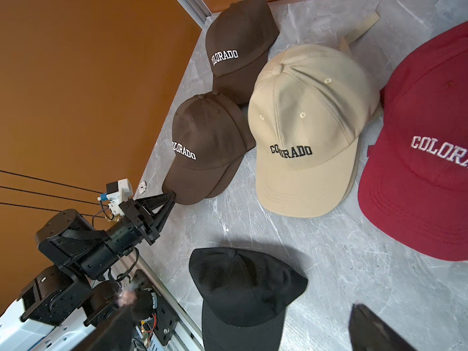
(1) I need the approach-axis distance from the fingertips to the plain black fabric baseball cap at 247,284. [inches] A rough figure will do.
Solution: 7
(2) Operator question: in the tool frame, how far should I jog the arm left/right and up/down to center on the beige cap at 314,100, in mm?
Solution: 100 right and 57 up
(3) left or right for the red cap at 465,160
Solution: right
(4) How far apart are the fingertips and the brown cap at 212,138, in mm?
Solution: 372
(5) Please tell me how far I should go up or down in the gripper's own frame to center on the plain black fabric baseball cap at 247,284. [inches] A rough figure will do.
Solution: 7 down
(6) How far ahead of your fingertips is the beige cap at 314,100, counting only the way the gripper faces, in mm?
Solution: 266
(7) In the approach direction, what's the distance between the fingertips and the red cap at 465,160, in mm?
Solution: 152
